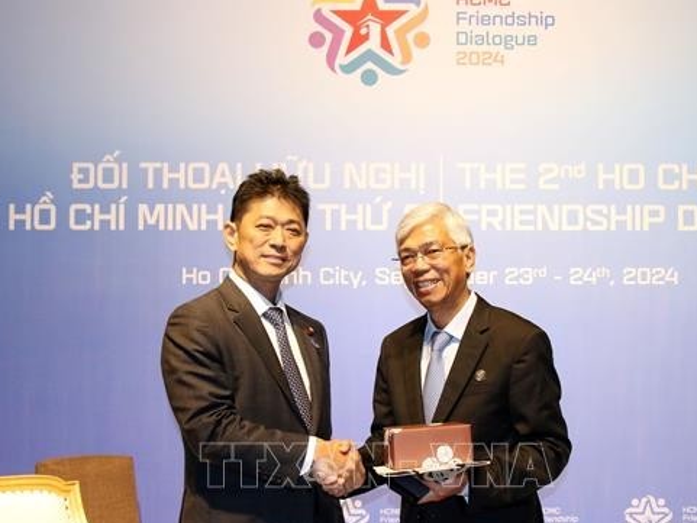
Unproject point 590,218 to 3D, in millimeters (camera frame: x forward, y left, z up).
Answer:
(4511, -1189, 214)

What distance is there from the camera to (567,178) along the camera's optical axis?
451 centimetres

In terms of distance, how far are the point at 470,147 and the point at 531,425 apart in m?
2.10

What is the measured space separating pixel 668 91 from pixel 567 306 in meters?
1.17

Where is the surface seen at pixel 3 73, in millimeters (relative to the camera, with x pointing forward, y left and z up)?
(4650, 1707, 933)

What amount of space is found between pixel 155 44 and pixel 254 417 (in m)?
2.53

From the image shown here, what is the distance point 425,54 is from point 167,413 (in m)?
2.17

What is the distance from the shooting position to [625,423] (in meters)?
4.48

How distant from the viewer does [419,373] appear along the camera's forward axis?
2891mm

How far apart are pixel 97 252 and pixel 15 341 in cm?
59

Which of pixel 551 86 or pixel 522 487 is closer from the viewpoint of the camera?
pixel 522 487

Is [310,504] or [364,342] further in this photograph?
[364,342]

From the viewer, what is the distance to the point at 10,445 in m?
4.58

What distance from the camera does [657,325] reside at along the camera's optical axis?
4.49 metres

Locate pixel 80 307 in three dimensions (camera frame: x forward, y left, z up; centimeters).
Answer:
(457, 131, -23)

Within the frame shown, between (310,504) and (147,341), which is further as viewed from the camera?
(147,341)

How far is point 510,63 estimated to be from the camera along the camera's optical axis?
454cm

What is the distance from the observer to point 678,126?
4522 millimetres

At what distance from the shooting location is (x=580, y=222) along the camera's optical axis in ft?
14.8

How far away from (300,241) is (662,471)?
8.21 feet

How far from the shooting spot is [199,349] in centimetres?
268
